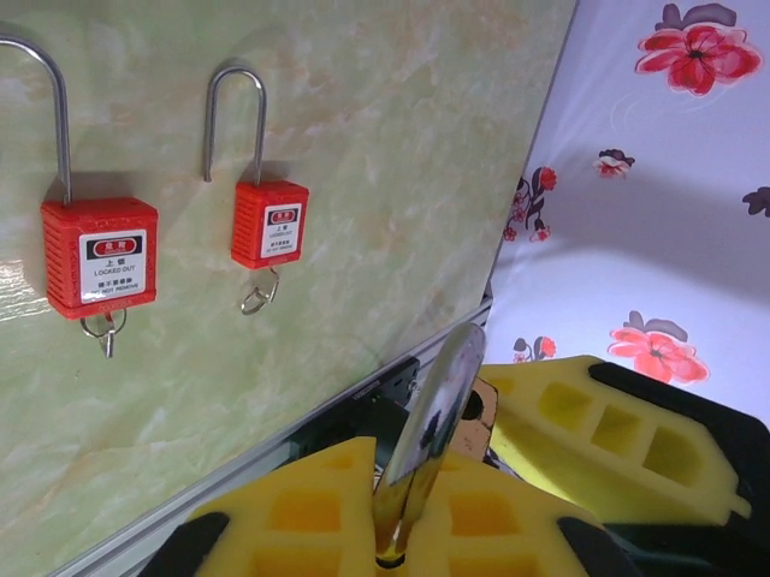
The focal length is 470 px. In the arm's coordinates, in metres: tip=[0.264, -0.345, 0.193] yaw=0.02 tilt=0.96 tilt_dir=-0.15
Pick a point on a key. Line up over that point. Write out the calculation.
Key: pixel (439, 403)
Spot straight below the gripper: (13, 199)
Gap right in the image ≈ -0.011 m (measured parallel to the ground, though from here the point appears right of the landing spot)
Gap up in the image ≈ 0.032 m (measured parallel to the ground, though from here the point appears below the landing spot)
Image right, in the arm's axes = (cos(yaw), sin(yaw)) = (cos(0.02), sin(0.02)) = (1.000, 0.020)
Image up, in the arm's axes = (-sin(yaw), cos(yaw)) = (-0.020, 1.000)
Move = gap right * image right + gap up * image up = -0.011 * (1.000, 0.020) + 0.032 * (-0.020, 1.000) = (-0.012, 0.032) m
Goal = tip + move = (0.264, -0.345) + (-0.012, 0.032) = (0.252, -0.313) m
Distance to move = sqrt((-0.012)^2 + 0.032^2) = 0.034 m
Lined up already (within 0.02 m)? 0.034 >= 0.02, so no
